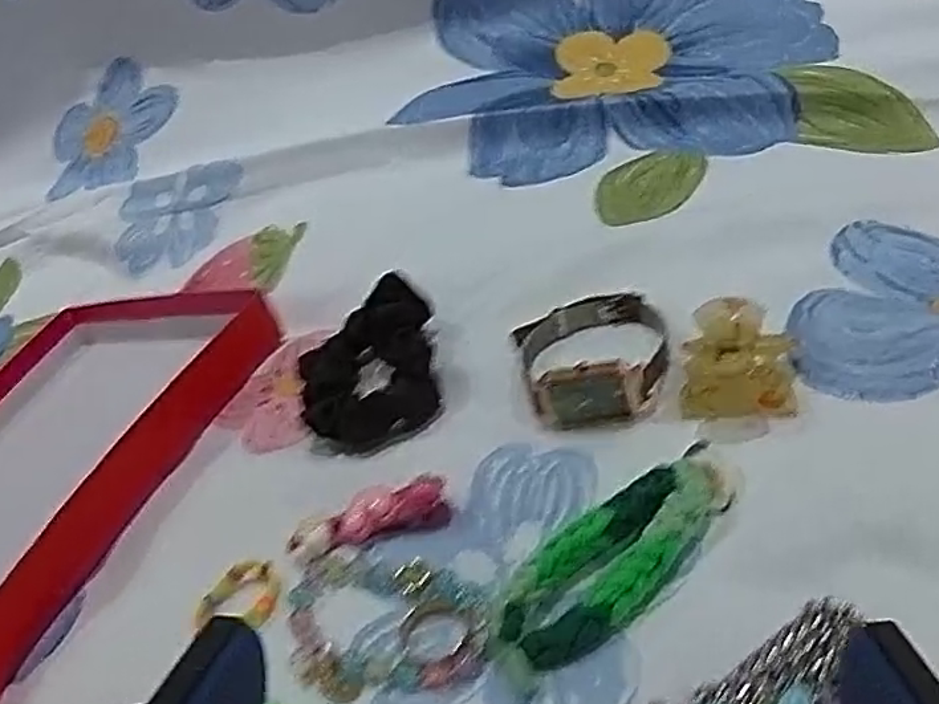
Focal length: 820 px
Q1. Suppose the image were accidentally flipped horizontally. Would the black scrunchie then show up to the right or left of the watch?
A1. right

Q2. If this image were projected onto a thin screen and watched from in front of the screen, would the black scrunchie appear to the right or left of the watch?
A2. left

